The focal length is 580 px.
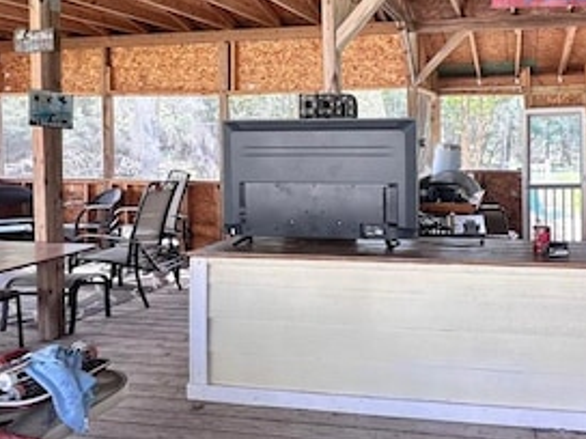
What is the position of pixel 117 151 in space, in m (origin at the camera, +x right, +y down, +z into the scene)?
(-2.40, -1.04, 8.98)

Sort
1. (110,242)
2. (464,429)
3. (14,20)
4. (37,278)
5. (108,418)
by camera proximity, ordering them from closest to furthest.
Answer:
(464,429)
(108,418)
(37,278)
(110,242)
(14,20)

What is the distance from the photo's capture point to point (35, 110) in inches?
177

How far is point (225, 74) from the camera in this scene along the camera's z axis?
8.16 m

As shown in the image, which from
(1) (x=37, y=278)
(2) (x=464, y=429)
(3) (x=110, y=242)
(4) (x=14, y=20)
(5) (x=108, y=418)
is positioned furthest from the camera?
(4) (x=14, y=20)

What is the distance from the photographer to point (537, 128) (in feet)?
26.9

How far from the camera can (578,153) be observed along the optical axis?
26.2ft

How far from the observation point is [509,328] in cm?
290

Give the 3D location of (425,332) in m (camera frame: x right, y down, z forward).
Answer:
(0.73, 0.59, 3.11)

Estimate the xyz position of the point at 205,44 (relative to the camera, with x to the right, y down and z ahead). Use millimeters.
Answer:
(-1140, -2475, 8266)

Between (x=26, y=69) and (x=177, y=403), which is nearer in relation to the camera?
(x=177, y=403)

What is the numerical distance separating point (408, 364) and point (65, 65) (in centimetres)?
767

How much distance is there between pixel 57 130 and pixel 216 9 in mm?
3467

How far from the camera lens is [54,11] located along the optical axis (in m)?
4.78

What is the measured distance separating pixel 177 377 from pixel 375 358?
1.40 metres

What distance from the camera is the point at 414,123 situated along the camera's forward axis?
9.66 ft

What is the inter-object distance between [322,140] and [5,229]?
6279mm

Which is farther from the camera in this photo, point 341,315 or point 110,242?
point 110,242

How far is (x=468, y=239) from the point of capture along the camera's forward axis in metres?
3.37

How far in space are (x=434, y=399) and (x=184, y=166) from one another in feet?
20.5

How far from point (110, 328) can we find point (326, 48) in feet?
9.31

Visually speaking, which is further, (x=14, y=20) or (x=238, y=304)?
(x=14, y=20)

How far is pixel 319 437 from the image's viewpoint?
3101mm
